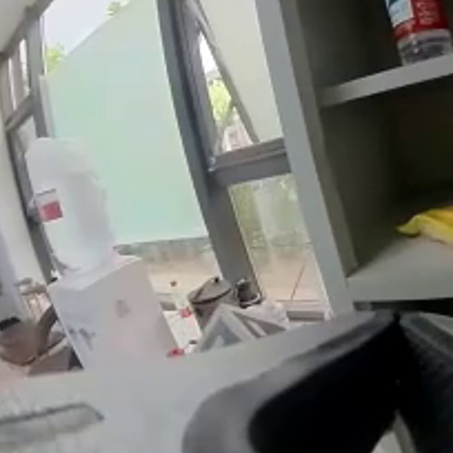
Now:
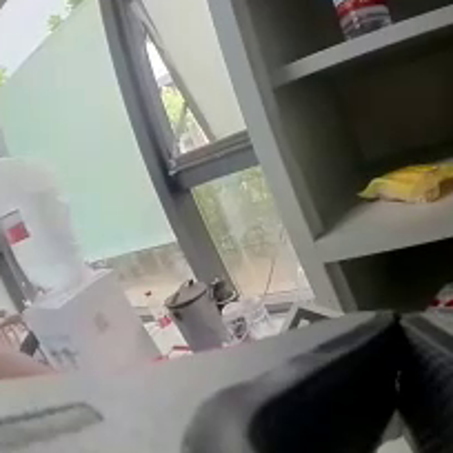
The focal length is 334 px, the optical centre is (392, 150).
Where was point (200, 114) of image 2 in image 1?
[246, 114]
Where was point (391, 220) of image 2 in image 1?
[432, 265]
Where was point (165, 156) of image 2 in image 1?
[206, 152]
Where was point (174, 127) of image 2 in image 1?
[218, 123]
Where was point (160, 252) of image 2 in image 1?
[191, 242]
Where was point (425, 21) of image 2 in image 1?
out of view
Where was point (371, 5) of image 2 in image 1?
[433, 28]
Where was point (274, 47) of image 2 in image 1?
[325, 63]
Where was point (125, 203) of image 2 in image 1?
[162, 192]
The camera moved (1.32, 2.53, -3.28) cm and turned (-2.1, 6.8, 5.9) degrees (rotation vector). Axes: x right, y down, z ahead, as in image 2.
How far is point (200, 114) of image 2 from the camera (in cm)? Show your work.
Match in image 1: (246, 114)
Lens distortion: too large to triangulate
Depth ≈ 128.8 cm
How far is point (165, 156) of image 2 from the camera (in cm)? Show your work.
Match in image 1: (206, 152)
Lens distortion: too large to triangulate
Depth ≈ 127.0 cm
